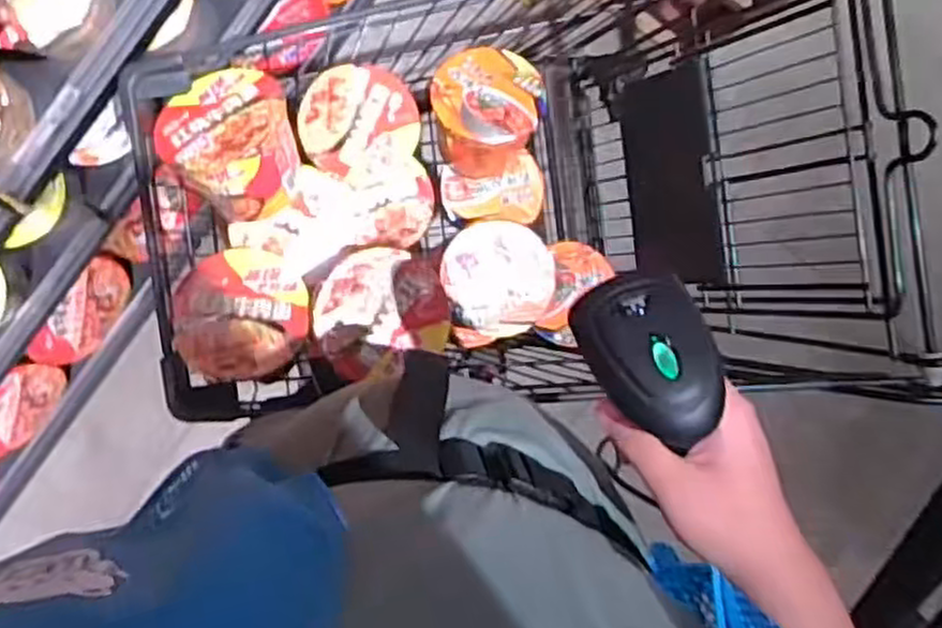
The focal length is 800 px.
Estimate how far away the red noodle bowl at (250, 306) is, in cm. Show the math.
Endpoints: (171, 314), (311, 314)
True span ≈ 14.6 cm
Apparent span = 311 - 171 = 140 px
Depth = focal length · true span / apparent span = 800 · 14.6 / 140 = 83.4 cm
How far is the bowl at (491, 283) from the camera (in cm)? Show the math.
Endpoints: (489, 220), (489, 341)
True span ≈ 14.3 cm
Apparent span = 341 - 220 = 121 px
Depth = focal length · true span / apparent span = 800 · 14.3 / 121 = 94.5 cm
